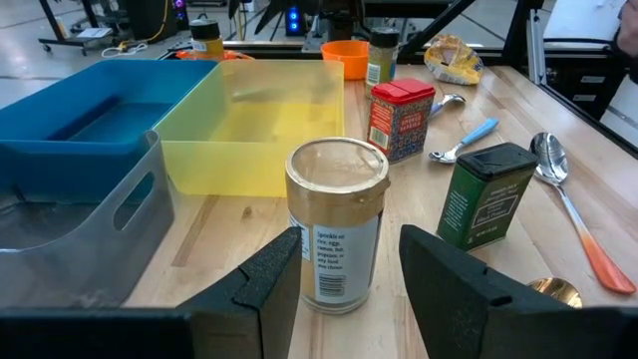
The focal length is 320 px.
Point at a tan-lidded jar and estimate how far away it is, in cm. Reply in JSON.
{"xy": [336, 224], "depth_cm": 17.4}
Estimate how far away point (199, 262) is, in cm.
26.5
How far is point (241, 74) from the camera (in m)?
0.500
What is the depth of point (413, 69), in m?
0.667
